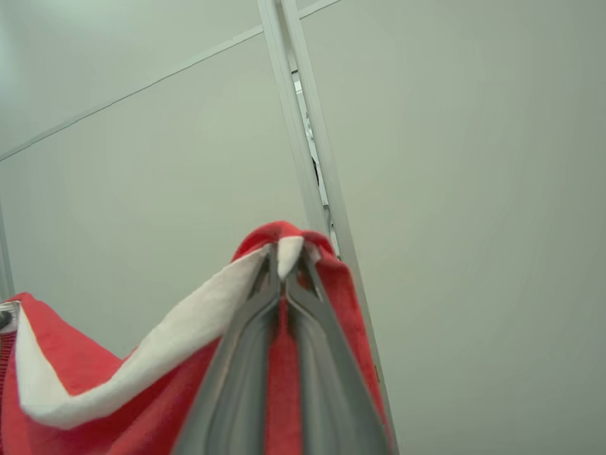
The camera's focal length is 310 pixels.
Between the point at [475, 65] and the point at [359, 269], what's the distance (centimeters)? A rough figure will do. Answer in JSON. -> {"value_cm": 43}
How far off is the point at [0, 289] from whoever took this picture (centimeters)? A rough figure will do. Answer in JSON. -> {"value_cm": 83}
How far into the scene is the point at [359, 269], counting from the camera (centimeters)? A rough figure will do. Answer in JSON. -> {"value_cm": 64}
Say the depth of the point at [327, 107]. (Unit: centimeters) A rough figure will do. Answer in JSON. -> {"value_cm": 65}
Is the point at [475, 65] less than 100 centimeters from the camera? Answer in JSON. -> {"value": true}
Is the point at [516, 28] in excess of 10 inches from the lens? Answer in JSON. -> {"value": true}
